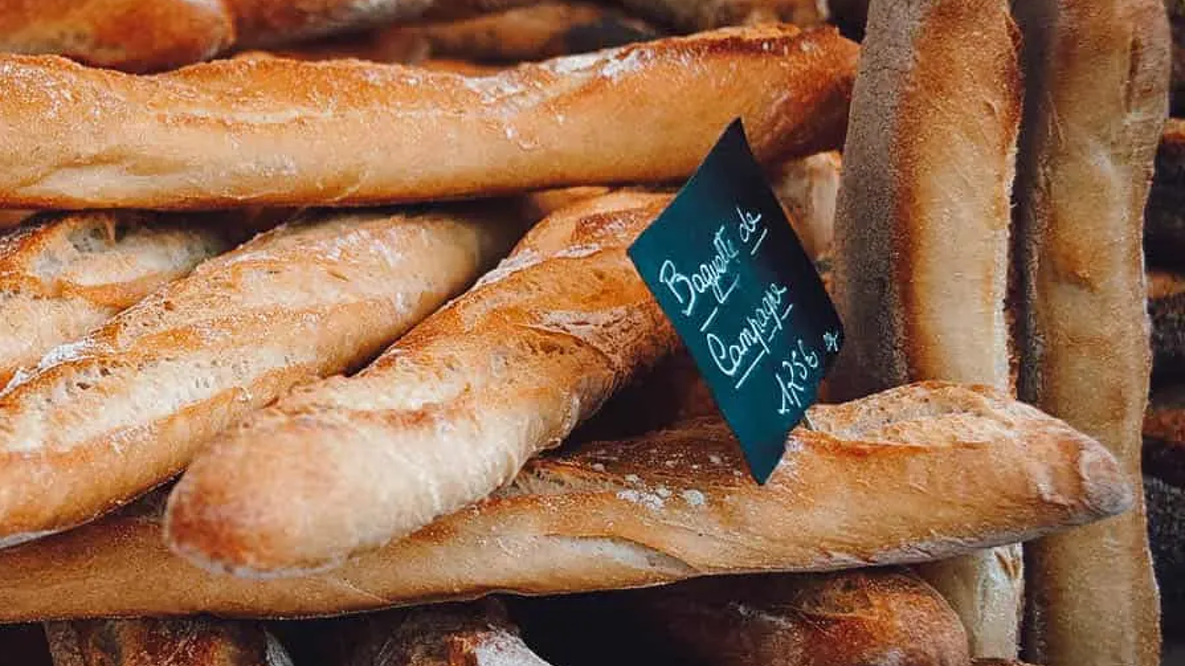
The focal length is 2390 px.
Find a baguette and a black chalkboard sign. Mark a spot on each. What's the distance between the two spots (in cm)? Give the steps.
Baguette: at (591, 518), depth ~ 83.4 cm
Black chalkboard sign: at (742, 297), depth ~ 83.4 cm
Gap in the image plane ~ 9.3 cm
Depth gap = 83.4 - 83.4 = 0.0 cm
Straight-line distance = sqrt(gap in the image plane**2 + depth gap**2) = sqrt(9.3**2 + 0.0**2) = 9.3 cm
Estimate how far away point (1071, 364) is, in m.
0.916
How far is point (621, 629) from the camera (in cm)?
91.2
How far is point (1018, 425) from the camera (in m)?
0.838
